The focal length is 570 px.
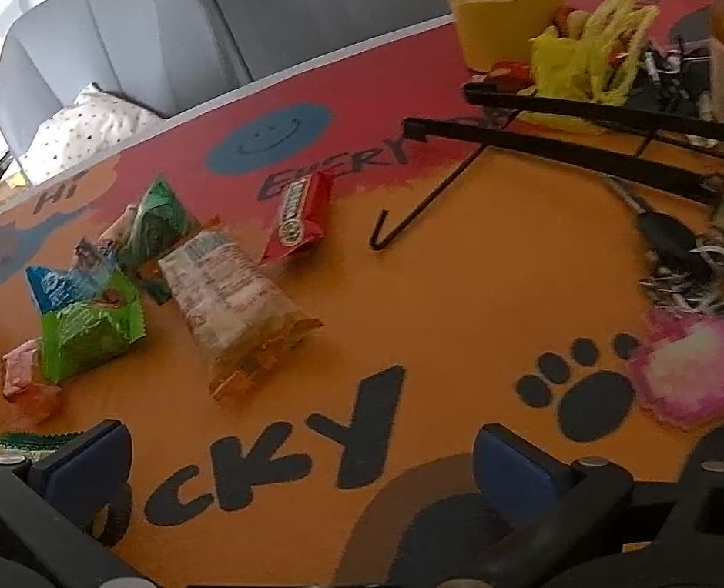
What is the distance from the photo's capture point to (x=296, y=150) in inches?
14.28

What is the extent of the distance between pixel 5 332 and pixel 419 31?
16.06 inches

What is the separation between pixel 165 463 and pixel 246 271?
8.7 cm

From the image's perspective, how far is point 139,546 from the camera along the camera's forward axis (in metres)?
0.181

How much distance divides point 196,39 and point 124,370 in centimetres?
78.8

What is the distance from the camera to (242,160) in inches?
14.90

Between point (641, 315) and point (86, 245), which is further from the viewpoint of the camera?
point (86, 245)

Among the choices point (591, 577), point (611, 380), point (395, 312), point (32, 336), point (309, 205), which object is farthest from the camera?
point (32, 336)

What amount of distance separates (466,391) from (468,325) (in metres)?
0.029

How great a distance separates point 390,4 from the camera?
1754 millimetres

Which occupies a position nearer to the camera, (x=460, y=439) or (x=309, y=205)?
(x=460, y=439)

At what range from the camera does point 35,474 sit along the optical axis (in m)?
0.088

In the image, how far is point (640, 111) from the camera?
250 millimetres

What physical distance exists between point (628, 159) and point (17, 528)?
0.246 meters

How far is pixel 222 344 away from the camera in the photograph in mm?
213

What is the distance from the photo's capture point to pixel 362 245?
0.881ft

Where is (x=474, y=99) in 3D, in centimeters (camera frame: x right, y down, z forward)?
(6.6, -11.0, 31.2)

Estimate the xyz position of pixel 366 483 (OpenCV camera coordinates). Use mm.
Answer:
(2, 61, 179)

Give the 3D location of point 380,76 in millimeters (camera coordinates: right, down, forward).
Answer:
(16, -164, 414)

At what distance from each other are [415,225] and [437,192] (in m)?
0.022

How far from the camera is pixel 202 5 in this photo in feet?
2.748

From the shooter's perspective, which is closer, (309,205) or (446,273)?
(446,273)

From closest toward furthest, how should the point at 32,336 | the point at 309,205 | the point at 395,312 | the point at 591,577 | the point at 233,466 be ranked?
the point at 591,577 < the point at 233,466 < the point at 395,312 < the point at 309,205 < the point at 32,336
